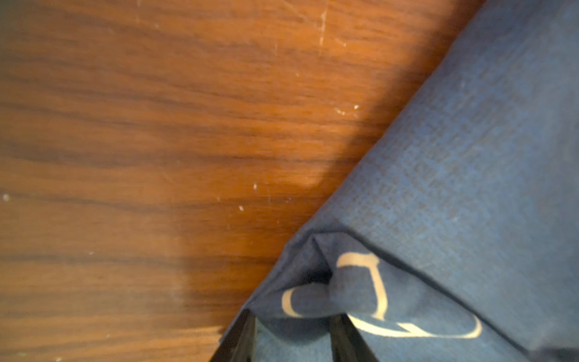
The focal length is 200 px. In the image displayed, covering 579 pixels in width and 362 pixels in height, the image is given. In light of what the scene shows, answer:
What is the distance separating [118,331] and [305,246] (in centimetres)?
8.6

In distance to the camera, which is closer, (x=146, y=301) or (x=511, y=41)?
(x=511, y=41)

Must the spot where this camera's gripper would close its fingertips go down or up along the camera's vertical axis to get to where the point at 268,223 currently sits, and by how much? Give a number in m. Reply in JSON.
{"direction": "up", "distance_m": 0.037}

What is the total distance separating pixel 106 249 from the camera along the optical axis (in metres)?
0.075

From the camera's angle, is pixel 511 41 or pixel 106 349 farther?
pixel 106 349

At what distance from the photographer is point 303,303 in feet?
0.253

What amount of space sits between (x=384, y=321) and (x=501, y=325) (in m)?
0.070

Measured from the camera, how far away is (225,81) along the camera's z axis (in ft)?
0.220

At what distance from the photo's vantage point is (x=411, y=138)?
0.234 feet

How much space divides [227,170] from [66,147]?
0.049 m

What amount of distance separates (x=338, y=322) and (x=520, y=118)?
0.093 m

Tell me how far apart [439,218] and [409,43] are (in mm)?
63

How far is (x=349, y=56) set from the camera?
0.072 metres

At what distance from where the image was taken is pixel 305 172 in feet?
0.266

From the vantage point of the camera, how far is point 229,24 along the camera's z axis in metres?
0.063

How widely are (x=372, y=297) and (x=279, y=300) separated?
36 mm

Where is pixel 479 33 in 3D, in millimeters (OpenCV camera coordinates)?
(61, -47, 65)

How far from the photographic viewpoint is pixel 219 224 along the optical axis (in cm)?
8.0

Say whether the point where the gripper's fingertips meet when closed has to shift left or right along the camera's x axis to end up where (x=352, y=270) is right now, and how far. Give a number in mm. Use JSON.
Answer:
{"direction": "right", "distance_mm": 23}

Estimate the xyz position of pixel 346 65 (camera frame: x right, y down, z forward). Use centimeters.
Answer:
(2.1, -4.1, 7.2)

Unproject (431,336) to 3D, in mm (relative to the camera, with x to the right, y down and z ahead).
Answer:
(68, 67, 97)

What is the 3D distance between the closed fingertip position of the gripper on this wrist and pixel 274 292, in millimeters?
17

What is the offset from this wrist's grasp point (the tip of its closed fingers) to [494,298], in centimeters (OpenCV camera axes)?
(9.7, -0.2, 0.0)

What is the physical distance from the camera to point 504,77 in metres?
0.065
